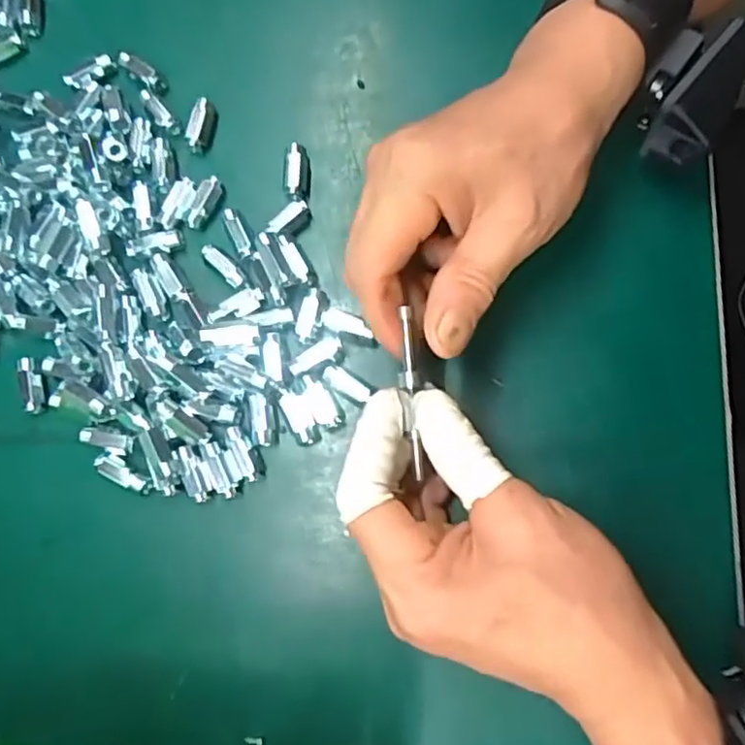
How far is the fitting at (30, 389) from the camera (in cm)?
31.3
